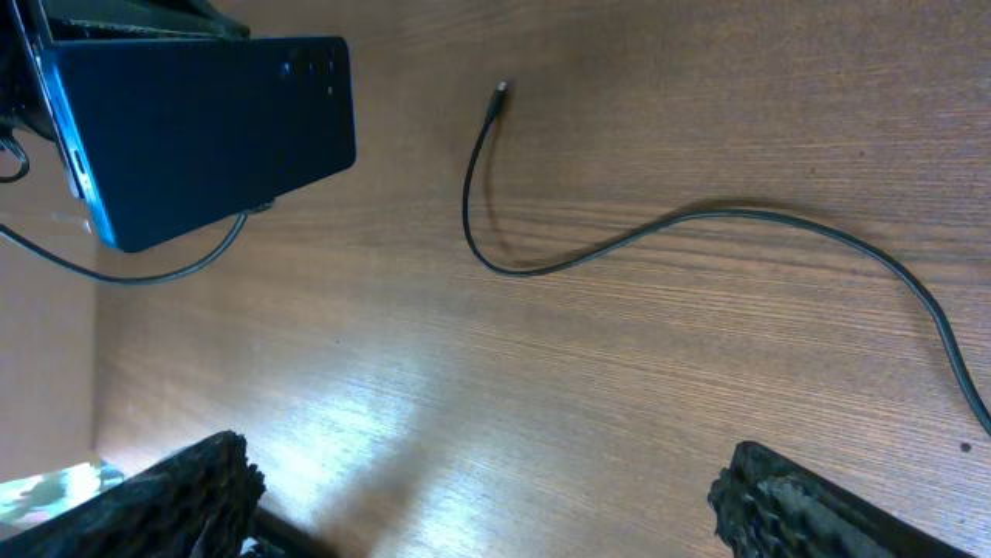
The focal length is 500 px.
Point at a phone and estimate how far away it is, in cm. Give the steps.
Position in the image: (205, 123)
Opposite edges: (191, 39), (206, 224)
Apparent size = √((206 - 191)² + (224 - 39)²) = 186 px
Physical size ≈ 7.6 cm
Distance = focal length × physical size / apparent size = 500 × 7.6 / 186 = 20.4 cm
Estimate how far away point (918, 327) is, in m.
0.25
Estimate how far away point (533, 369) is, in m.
0.37
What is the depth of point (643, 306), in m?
0.33
